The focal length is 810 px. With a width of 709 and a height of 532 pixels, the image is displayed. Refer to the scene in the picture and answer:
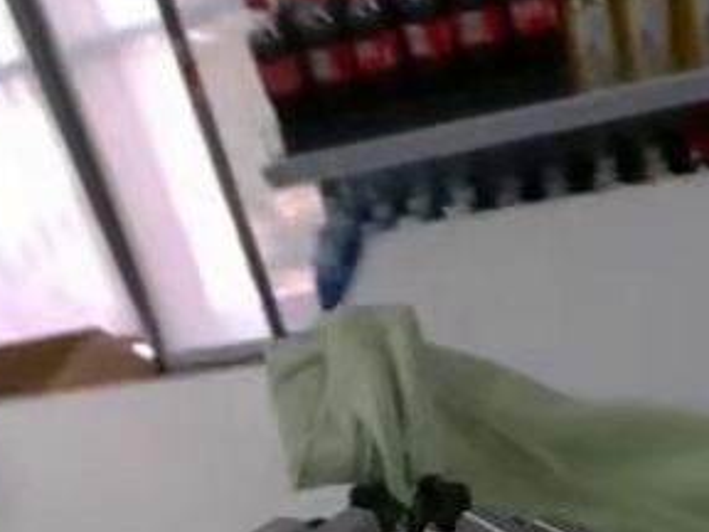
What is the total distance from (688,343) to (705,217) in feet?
0.486

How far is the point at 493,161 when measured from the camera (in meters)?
1.329

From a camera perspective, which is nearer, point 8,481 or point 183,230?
point 8,481

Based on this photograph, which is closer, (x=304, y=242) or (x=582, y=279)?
(x=582, y=279)

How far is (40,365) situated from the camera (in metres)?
2.149

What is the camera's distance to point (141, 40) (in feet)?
6.024

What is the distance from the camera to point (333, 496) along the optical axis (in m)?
0.358

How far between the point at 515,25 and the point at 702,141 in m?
0.315

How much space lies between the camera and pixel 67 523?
0.394m

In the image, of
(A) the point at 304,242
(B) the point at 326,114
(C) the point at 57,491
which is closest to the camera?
(C) the point at 57,491

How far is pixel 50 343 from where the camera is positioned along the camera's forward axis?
2.123m

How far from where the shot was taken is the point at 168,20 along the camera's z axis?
1.055 m

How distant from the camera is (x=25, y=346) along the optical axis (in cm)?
213.9

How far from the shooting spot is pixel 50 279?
214.2 cm

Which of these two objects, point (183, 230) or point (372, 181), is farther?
point (183, 230)

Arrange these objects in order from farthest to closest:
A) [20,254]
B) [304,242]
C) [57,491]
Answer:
1. [20,254]
2. [304,242]
3. [57,491]

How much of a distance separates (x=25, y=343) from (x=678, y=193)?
1.937m

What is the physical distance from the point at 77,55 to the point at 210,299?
2.160ft

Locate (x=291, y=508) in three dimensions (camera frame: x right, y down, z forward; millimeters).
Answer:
(-28, 108, 358)

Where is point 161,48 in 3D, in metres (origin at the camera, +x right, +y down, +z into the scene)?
(-0.433, -0.485, 1.835)

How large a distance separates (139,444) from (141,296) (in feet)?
5.542

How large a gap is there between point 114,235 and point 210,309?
30.2 centimetres

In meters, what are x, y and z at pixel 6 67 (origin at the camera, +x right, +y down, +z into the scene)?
(-0.821, -0.464, 1.925)
